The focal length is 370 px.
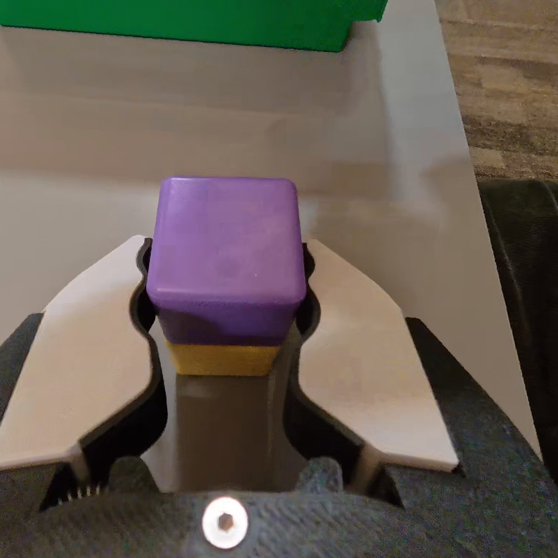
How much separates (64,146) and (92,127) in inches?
0.86

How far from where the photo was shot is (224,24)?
0.854 feet

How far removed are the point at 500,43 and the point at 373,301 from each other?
1955mm

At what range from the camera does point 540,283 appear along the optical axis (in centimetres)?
28.3

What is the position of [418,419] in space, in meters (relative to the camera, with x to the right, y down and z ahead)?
(0.024, 0.025, 0.072)

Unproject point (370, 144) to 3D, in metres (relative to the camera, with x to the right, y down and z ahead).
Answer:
(0.055, -0.086, 0.245)

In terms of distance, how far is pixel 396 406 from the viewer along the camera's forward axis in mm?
74

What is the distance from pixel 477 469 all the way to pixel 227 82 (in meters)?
0.26

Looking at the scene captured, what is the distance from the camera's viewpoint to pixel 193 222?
0.10m

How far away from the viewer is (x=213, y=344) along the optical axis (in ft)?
0.41

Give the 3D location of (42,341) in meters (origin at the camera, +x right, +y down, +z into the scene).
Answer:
(-0.053, 0.014, 0.078)

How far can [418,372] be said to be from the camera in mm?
81

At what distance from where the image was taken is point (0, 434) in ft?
0.20

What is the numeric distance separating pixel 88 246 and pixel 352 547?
182 mm

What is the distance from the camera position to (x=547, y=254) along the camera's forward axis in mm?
294

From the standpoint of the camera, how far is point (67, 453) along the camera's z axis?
0.06 m

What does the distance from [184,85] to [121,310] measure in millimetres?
218

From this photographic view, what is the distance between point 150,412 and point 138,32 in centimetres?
29.7

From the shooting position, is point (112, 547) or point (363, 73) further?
point (363, 73)
